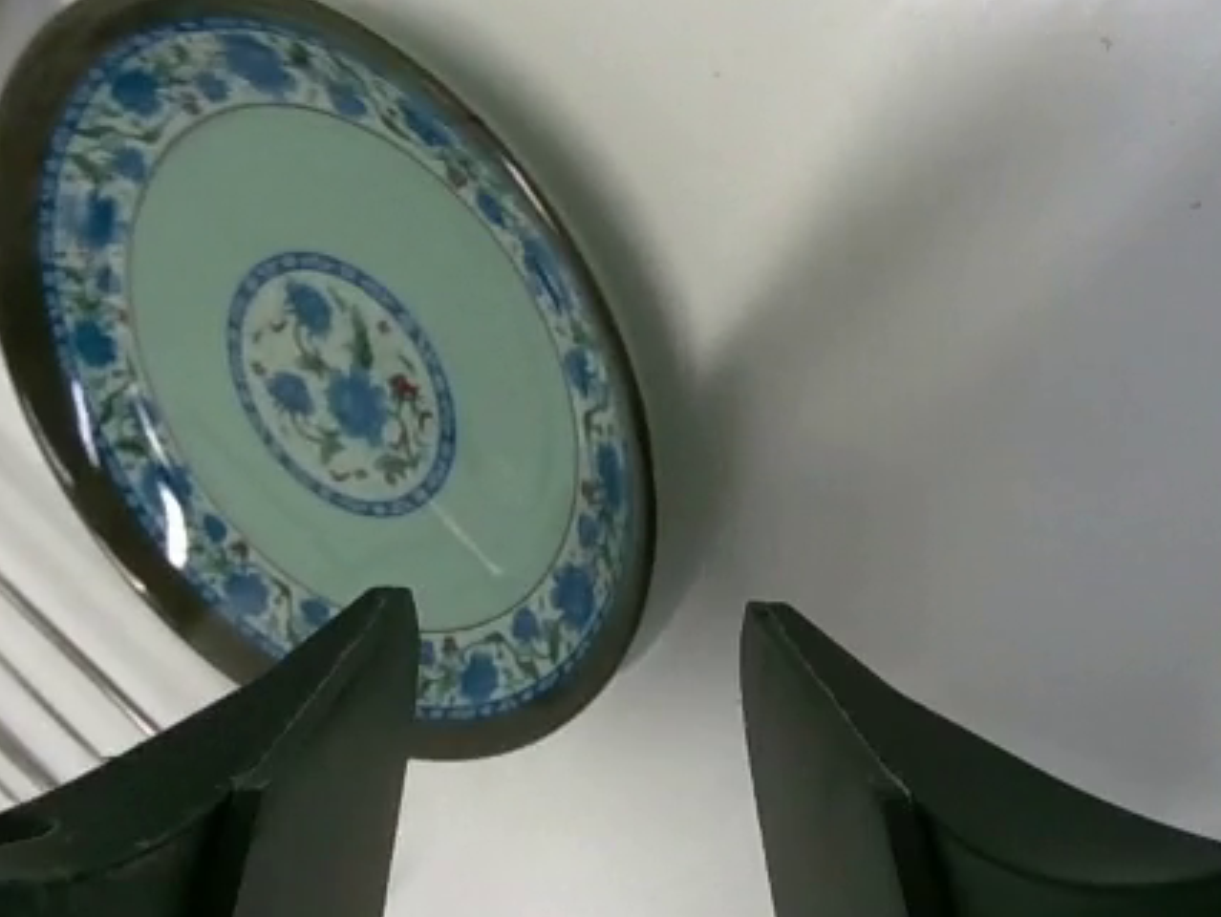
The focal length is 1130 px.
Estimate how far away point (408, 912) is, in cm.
28.9
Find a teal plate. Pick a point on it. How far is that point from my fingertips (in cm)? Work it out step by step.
Where the fingertips would meet: pixel (570, 625), depth ~ 14.9 cm
Teal plate: pixel (319, 362), depth ~ 21.0 cm
Ahead = object depth - fingertip depth = 21.0 - 14.9 = 6.1 cm
Right of the fingertips ~ -4.8 cm
Down from the fingertips ~ -4.0 cm
Straight-line distance = sqrt(ahead**2 + right**2 + down**2) = sqrt(6.1**2 + (-4.8)**2 + (-4.0)**2) = 8.7 cm
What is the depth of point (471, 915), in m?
0.274
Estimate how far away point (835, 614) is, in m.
0.182
